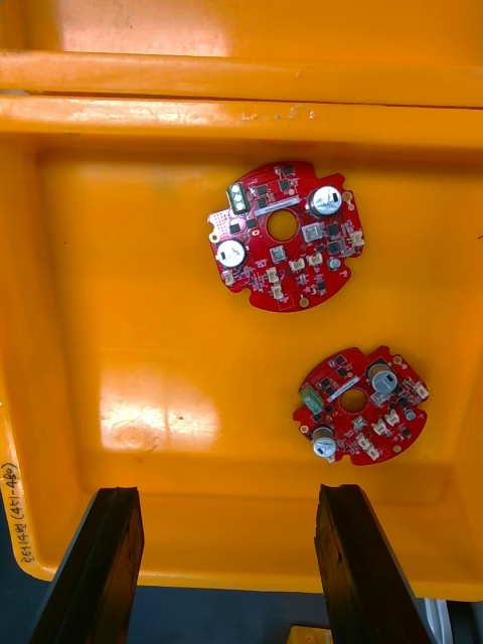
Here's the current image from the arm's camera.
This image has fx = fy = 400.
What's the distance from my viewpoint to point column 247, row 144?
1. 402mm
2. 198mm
2
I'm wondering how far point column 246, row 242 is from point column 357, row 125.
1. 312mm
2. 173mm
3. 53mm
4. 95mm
4
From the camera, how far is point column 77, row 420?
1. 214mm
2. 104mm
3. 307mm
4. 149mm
3
